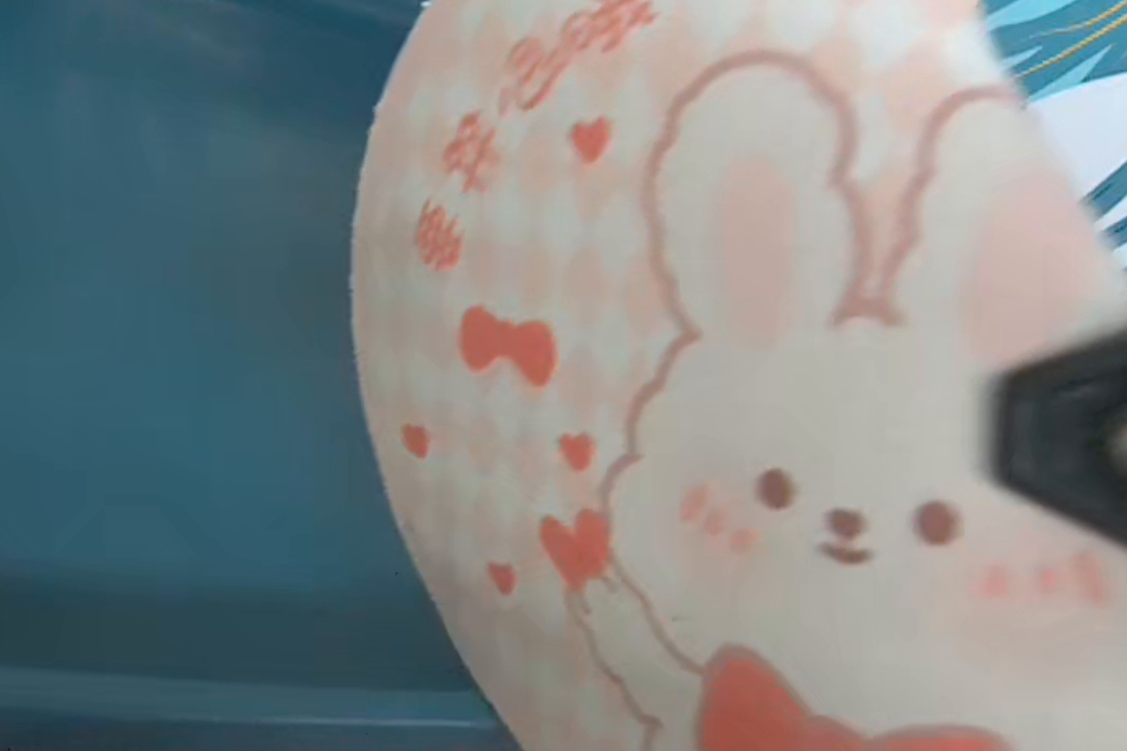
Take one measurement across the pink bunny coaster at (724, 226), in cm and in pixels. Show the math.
Physical span ≈ 12.8 cm
Edges: (443, 615), (1125, 274)
Apparent span = √((1125 − 443)² + (615 − 274)²) = 762 px
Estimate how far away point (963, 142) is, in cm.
15.0
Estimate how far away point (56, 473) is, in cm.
30.8
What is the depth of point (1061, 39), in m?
0.55
